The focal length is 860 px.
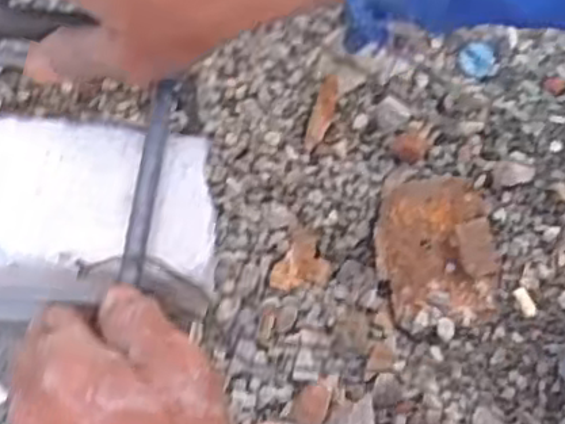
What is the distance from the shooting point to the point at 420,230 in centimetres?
60.3

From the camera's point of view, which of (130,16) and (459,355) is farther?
(459,355)

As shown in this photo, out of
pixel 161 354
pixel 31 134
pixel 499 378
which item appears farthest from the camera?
pixel 499 378

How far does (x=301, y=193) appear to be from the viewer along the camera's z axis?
0.610m

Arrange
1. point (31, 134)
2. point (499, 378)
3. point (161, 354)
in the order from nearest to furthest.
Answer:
point (161, 354) < point (31, 134) < point (499, 378)

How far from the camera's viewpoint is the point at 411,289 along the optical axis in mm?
592

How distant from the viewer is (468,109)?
629mm

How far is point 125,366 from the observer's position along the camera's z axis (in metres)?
0.320

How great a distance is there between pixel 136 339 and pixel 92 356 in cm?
1.8

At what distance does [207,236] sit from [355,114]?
26.7cm

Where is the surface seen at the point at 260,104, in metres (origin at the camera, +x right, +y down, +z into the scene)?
(-0.016, -0.079, 0.630)

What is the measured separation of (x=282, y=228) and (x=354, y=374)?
0.366 feet

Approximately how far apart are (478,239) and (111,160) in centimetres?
29.7

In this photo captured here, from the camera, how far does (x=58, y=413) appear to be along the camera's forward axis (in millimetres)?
313

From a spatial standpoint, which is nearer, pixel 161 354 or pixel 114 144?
pixel 161 354

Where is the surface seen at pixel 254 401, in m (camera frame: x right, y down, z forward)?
(-0.019, 0.125, 0.565)

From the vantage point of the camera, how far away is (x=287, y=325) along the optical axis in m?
0.575

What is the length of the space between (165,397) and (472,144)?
38.2cm

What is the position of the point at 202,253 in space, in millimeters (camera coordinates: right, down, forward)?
(-37, 19, 391)

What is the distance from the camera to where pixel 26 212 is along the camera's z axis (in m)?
0.393

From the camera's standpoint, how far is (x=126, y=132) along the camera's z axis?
16.13 inches

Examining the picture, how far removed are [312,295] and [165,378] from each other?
28.3cm

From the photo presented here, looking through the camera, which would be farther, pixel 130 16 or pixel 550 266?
pixel 550 266
